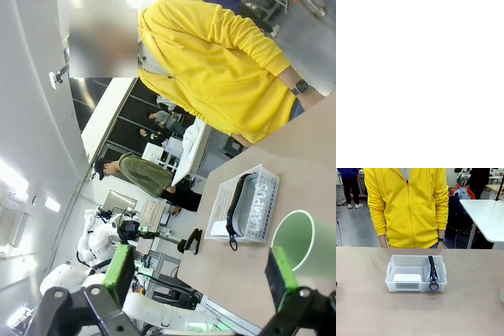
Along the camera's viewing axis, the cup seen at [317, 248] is 25.4 centimeters out.
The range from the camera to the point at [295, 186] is 58.0 centimeters.
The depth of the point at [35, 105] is 250.0 centimeters.
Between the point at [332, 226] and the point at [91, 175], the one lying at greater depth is the point at [91, 175].
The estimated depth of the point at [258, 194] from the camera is 64.3 centimeters.
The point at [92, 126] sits 567.6 centimeters from the camera.
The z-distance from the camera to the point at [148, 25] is 75.9 centimeters.
